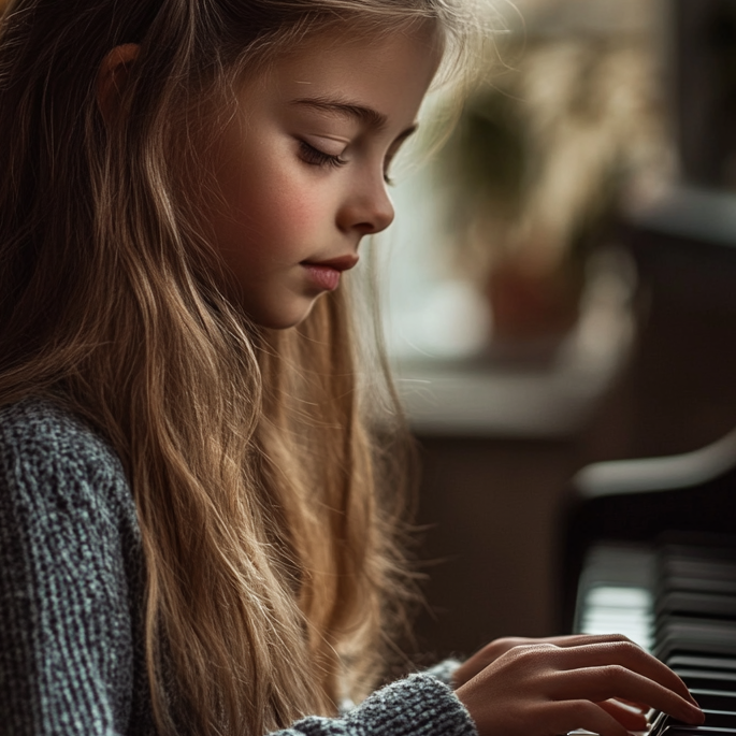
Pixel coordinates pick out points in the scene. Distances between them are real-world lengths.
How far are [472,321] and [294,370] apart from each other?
230 centimetres

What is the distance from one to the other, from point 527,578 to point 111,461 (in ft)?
7.40

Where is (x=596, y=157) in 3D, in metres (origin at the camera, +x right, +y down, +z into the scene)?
(0.52, -0.48, 3.32)

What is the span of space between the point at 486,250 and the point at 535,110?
0.35 m

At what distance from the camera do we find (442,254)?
351 cm

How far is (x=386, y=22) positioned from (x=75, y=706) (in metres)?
0.53

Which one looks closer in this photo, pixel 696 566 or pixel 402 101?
pixel 402 101

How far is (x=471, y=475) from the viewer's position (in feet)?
10.3

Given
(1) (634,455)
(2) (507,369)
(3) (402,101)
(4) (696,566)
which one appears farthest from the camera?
(2) (507,369)

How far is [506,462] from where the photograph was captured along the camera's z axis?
3129 millimetres

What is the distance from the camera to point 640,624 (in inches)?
52.3

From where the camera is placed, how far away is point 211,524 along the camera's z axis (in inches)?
39.1

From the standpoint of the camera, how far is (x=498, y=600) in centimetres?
310

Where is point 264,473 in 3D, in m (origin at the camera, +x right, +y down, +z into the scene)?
(-0.08, 0.09, 1.20)

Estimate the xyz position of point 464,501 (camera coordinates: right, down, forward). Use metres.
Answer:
(0.21, 0.28, 3.14)

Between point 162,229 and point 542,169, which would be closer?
point 162,229

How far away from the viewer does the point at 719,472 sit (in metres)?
1.68

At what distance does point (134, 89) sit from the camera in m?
1.03

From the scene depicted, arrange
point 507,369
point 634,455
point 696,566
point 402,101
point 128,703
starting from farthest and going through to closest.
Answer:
point 507,369
point 634,455
point 696,566
point 402,101
point 128,703

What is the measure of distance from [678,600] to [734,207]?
1632 mm

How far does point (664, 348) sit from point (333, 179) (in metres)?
1.85

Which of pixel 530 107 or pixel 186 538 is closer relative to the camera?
pixel 186 538

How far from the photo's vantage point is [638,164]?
3.31m
